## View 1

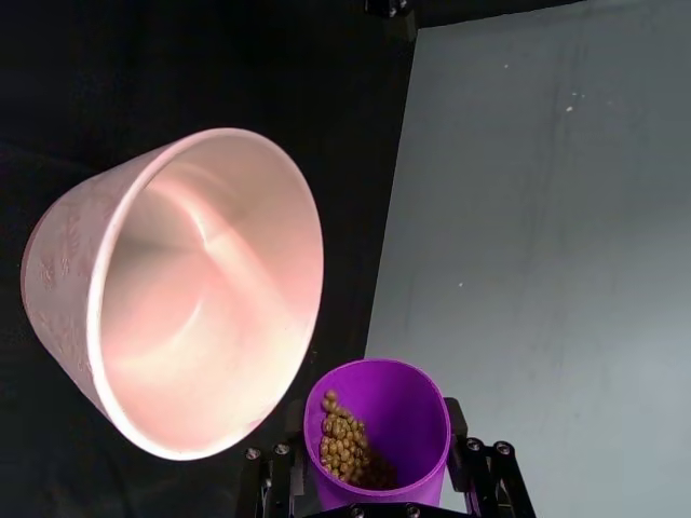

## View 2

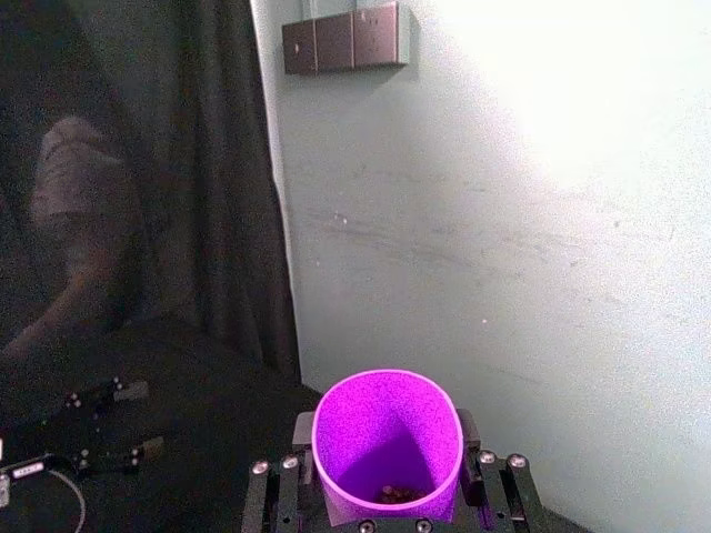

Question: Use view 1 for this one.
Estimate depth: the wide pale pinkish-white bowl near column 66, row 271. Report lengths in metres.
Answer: 0.134 meters

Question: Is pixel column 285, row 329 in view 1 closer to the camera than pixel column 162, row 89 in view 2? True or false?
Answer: True

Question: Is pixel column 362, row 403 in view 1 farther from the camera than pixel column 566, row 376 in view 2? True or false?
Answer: False

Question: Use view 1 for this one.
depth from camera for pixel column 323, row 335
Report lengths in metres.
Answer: 0.406 meters

